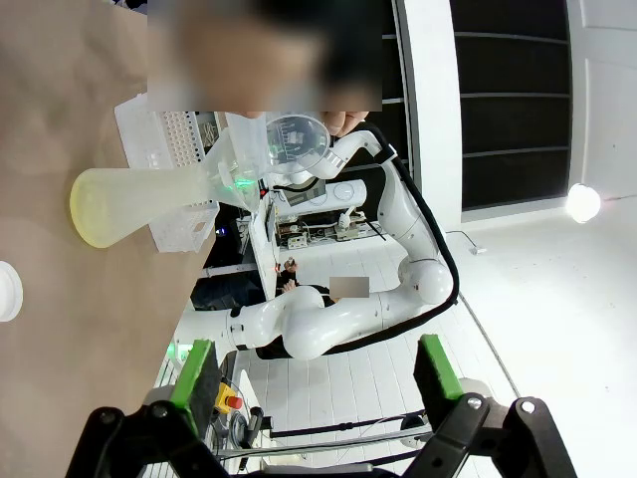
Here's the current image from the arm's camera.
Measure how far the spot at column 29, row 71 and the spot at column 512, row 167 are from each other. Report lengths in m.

approx. 5.808 m

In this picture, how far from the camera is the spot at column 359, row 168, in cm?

approx. 472.2 cm

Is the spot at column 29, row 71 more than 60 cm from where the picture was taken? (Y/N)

N

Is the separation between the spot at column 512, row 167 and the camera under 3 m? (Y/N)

N

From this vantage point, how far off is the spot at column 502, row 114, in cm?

approx. 450.8 cm

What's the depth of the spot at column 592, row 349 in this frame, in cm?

approx. 262.0 cm

